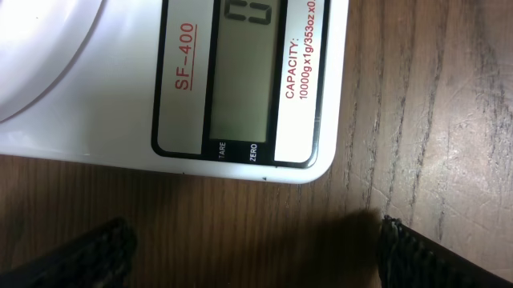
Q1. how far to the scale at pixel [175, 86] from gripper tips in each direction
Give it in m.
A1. 0.027 to the left, then 0.051 up, then 0.017 forward

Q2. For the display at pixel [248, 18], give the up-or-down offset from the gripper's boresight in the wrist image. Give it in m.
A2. 0.072 up

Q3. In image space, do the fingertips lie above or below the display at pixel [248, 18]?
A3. below

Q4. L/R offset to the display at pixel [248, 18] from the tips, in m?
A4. 0.002 to the left

